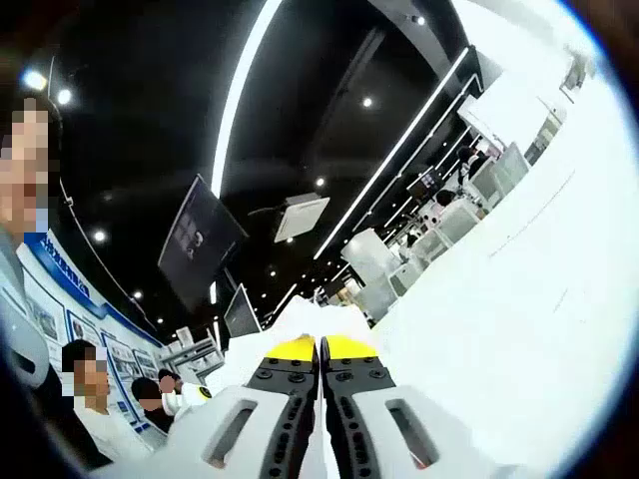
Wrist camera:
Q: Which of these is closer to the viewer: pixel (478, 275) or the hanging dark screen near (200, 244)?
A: Pixel (478, 275).
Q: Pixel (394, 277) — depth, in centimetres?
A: 352.2 cm.
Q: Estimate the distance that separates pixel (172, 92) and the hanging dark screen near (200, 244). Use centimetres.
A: 186.9 cm.
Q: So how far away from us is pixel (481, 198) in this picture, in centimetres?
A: 172.9 cm.
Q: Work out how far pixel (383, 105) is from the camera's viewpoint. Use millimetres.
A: 2877 mm.
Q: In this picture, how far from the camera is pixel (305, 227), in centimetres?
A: 398.1 cm.
